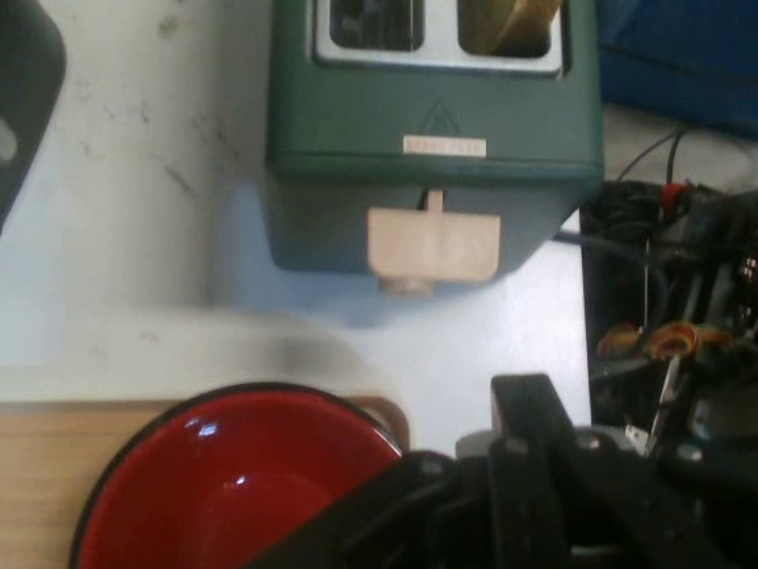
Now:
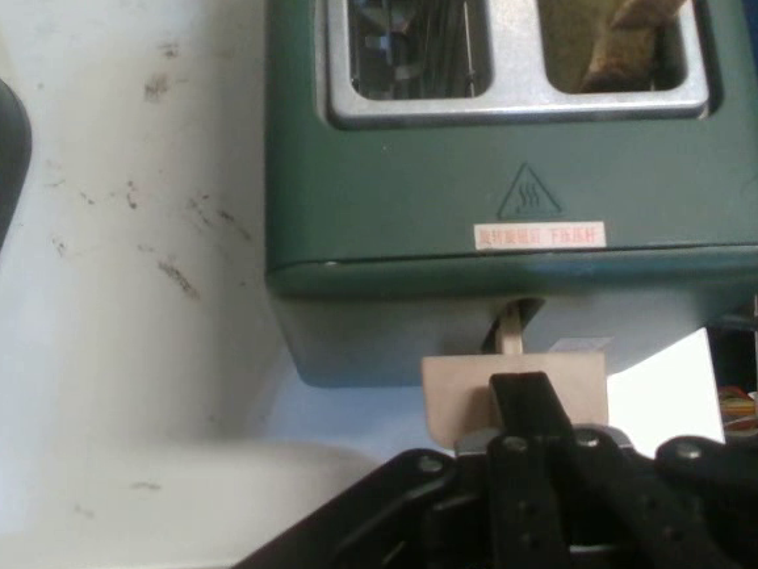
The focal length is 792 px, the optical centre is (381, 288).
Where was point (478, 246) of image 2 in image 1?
[405, 150]
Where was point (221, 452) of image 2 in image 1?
[208, 315]
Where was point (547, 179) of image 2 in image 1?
[453, 110]
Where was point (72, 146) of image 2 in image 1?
[98, 69]
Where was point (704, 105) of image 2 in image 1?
[559, 70]
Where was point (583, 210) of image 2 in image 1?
[473, 133]
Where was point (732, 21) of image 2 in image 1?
[585, 16]
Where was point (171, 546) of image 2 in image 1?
[167, 380]
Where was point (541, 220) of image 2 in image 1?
[446, 136]
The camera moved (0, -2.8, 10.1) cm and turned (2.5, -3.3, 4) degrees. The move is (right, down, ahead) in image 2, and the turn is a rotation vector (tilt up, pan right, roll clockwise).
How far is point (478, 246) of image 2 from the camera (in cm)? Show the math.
Same point in image 1: (405, 150)
Lens distortion: small
Without the rotation = (405, 150) rotated by (-2.5, 3.3, -4) degrees = (442, 182)
Shift in y = 182 - 246 = -64 px
Pixels from centre = 182 - 288 = -106 px
Depth = (focal length × move down - pixels from centre × move ahead) / shift = (792 × (-2.8) - (-106) × 10.1) / (-64) = (-2217.6 - (-1070.6)) / (-64) = -1147 / (-64) = 17.9 cm
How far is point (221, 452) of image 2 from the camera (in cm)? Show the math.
Same point in image 1: (208, 315)
Lens distortion: small
Without the rotation = (208, 315) rotated by (-2.5, 3.3, -4) degrees = (258, 360)
Shift in y = 360 - 452 = -92 px
Pixels from centre = 360 - 288 = 72 px
Depth = (focal length × move down - pixels from centre × move ahead) / shift = (792 × (-2.8) - 72 × 10.1) / (-92) = (-2217.6 - 727.2) / (-92) = -2944.8 / (-92) = 32.0 cm
